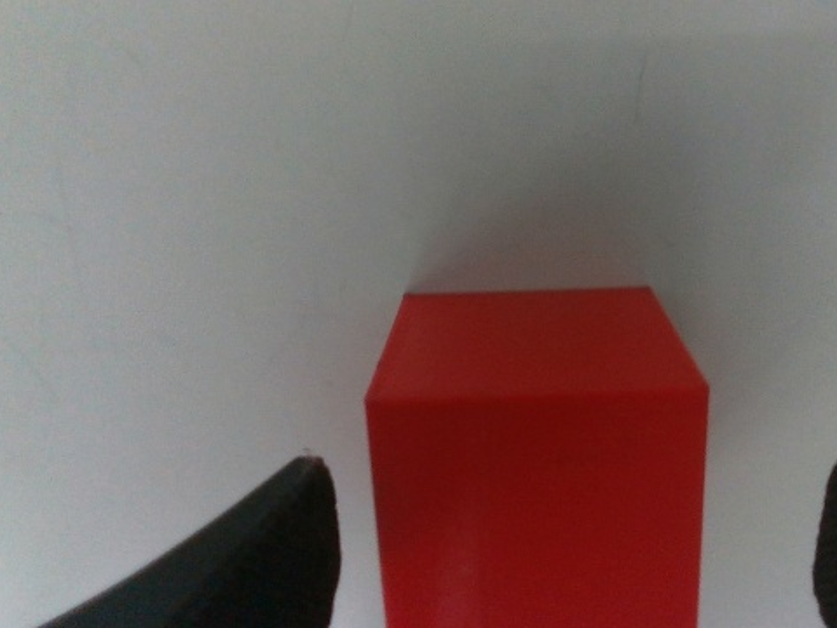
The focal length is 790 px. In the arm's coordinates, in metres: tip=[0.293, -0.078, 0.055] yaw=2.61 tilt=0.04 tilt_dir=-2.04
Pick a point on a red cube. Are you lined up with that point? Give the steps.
Red cube: pixel (534, 457)
Going straight down, the gripper lands at: (579, 516)
Error right in the image ≈ -0.006 m
Error up in the image ≈ 0.010 m
Image right, in the arm's axes = (cos(yaw), sin(yaw)) = (cos(2.61), sin(2.61)) = (-0.862, 0.507)
Image up, in the arm's axes = (-sin(yaw), cos(yaw)) = (-0.507, -0.862)
Move = error right * image right + error up * image up = -0.006 * (-0.862, 0.507) + 0.010 * (-0.507, -0.862) = (0.000, -0.012) m
Target = tip + move = (0.293, -0.078) + (0.000, -0.012) = (0.293, -0.090) m
Distance to move = sqrt(0.000^2 + (-0.012)^2) = 0.012 m
Lined up (within 0.02 m)? 0.012 < 0.02, so yes
